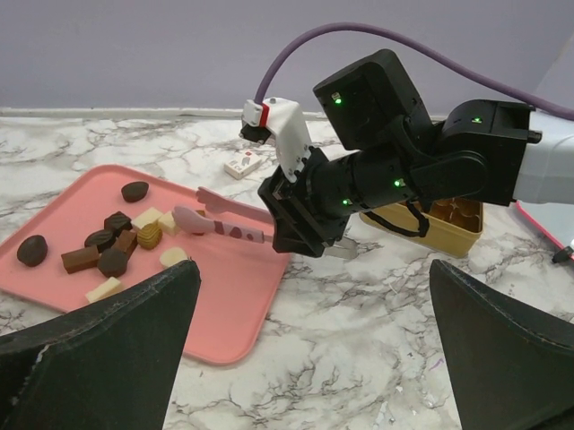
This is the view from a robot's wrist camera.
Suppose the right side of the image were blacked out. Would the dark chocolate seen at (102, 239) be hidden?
No

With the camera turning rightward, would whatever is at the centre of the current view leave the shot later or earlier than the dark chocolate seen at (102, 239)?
Later

